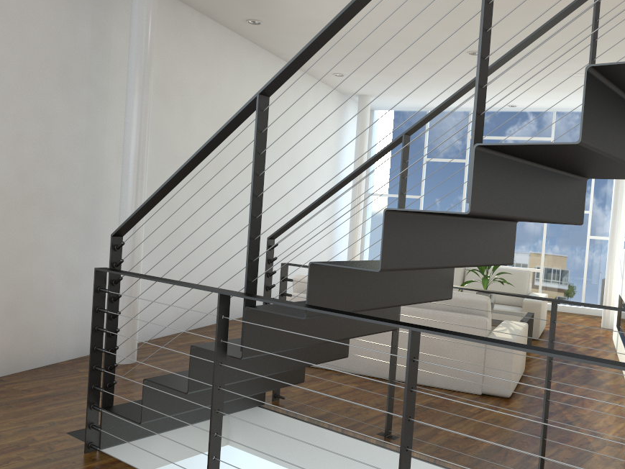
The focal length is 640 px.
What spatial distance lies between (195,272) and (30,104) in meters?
1.93

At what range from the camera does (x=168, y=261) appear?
4.67m

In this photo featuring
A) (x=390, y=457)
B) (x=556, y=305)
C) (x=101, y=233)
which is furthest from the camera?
(x=101, y=233)

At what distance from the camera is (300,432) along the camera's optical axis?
9.99ft

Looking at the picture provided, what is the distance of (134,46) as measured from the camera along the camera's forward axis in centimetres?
376

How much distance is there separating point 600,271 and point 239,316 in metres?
4.45

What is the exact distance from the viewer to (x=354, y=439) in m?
2.85

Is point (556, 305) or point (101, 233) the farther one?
point (101, 233)

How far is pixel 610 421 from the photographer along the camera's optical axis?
3.27m

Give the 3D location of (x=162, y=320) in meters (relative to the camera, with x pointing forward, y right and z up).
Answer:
(4.65, -1.09, -0.62)

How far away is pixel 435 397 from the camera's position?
3511 millimetres

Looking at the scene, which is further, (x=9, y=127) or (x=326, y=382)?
(x=326, y=382)

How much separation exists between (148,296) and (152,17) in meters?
1.86

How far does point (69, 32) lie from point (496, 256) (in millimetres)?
2742

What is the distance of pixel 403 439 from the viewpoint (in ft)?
5.13

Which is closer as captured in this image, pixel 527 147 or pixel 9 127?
pixel 527 147

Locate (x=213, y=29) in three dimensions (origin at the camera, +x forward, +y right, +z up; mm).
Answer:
(4964, -766, 1581)

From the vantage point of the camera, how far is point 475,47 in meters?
5.13

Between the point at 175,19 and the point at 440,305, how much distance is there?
8.85ft

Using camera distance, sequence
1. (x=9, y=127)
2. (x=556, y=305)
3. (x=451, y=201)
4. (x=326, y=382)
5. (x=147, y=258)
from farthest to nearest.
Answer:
1. (x=451, y=201)
2. (x=147, y=258)
3. (x=326, y=382)
4. (x=9, y=127)
5. (x=556, y=305)

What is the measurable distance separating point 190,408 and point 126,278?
149cm

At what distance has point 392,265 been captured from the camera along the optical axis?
1729 millimetres

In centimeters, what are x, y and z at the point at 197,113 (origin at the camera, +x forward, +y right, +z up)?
(485, -87, 92)
